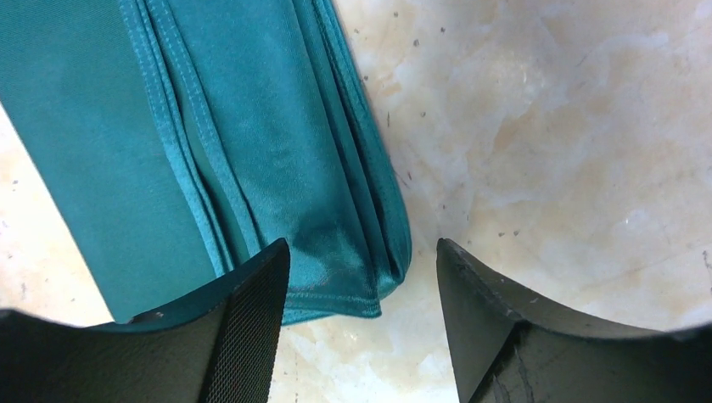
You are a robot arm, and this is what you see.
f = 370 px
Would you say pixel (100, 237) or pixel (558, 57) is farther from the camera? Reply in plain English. When pixel (100, 237) and pixel (558, 57) are compared by camera distance, the farther is pixel (100, 237).
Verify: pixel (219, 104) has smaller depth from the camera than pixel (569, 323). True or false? false
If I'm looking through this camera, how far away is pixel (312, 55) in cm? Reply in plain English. The depth at pixel (312, 55) is 14.1 cm.
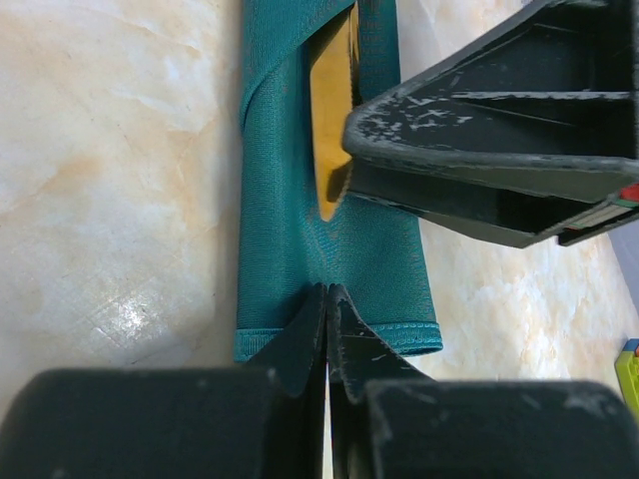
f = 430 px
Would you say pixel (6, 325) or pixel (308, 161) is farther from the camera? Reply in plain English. When pixel (6, 325) and pixel (308, 161) are compared by camera distance, the farther is pixel (308, 161).
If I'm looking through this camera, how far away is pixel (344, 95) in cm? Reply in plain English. The depth at pixel (344, 95) is 14.8 cm.
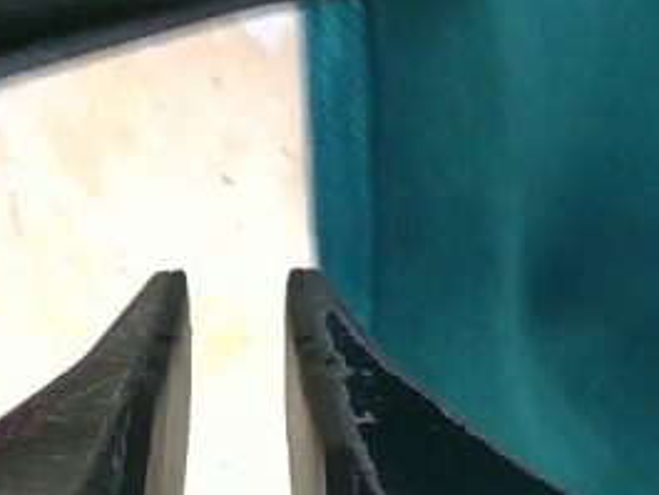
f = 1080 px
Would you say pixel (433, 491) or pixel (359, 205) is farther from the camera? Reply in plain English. When pixel (433, 491) and pixel (359, 205) are compared by camera distance, the farther is pixel (359, 205).
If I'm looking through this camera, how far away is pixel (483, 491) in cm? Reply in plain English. The depth at pixel (483, 491) is 7.9 cm.
